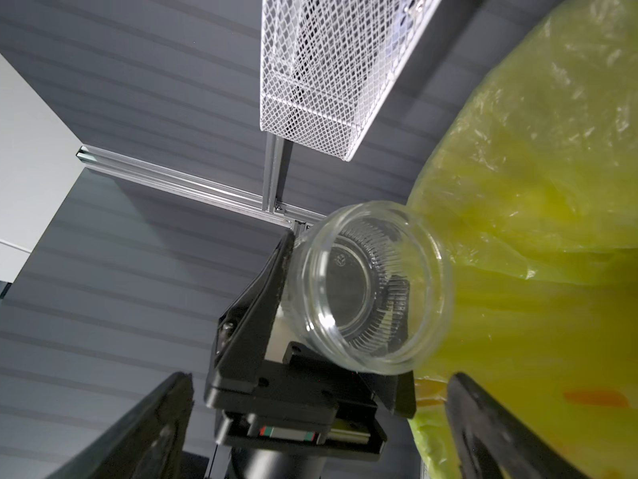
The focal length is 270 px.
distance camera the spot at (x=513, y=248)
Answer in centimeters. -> About 23cm
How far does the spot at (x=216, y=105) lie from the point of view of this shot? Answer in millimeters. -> About 453mm
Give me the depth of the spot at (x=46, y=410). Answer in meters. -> About 0.52m
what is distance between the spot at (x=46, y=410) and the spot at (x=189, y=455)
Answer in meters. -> About 0.55m
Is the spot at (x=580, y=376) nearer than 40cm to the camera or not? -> Yes
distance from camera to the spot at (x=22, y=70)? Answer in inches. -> About 19in
